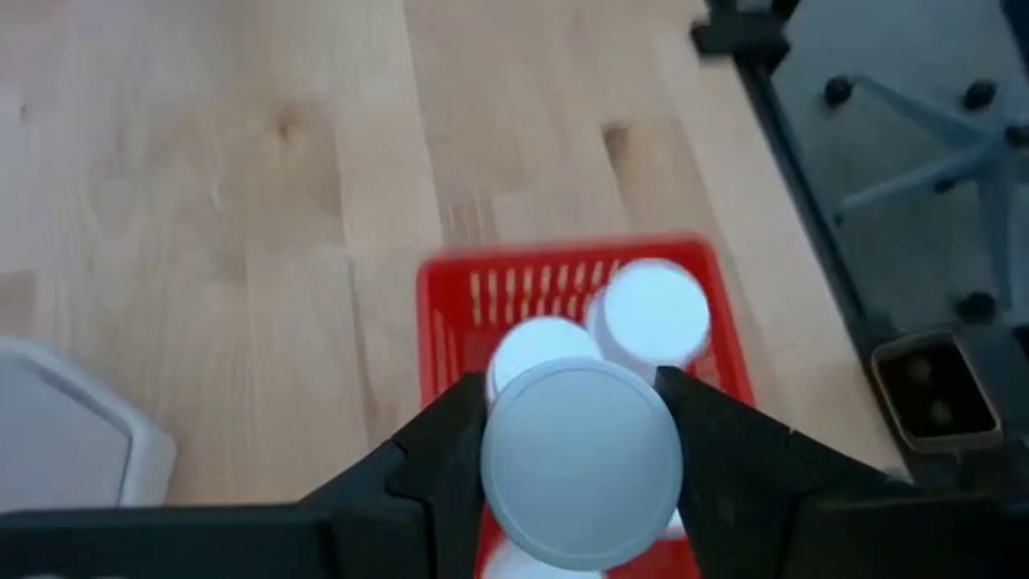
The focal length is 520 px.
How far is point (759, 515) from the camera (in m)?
0.07
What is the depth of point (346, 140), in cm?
27.5
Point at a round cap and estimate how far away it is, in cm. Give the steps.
Pixel: (655, 303)
Edges: (603, 312), (709, 312)
Size in the image = 709 - 603 = 106 px
True size ≈ 3.5 cm
Depth = focal length · true size / size in the image = 520 · 3.5 / 106 = 17.2 cm
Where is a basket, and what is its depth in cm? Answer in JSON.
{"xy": [491, 287], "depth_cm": 20.6}
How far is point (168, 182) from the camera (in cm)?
26.0
